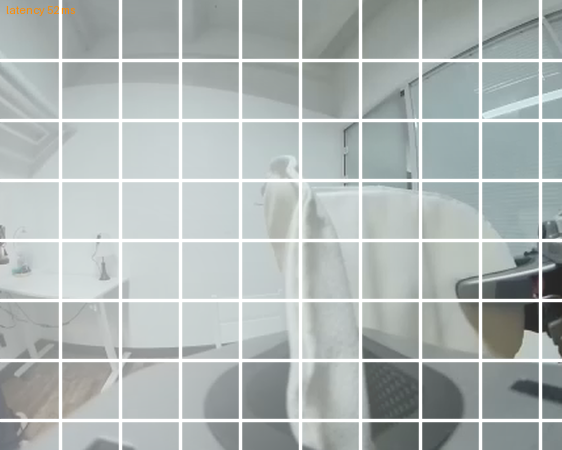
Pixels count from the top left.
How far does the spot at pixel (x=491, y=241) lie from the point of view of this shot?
Close to 0.14 m.
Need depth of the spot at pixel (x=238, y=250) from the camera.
Around 1.89 m.
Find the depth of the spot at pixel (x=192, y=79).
1.83 m, roughly.
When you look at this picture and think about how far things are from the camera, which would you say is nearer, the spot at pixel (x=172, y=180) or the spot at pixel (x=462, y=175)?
Should be the spot at pixel (x=462, y=175).
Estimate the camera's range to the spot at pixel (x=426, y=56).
The spot at pixel (x=426, y=56) sits about 1.04 m away.
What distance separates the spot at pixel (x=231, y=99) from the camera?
Estimated at 1.88 m.
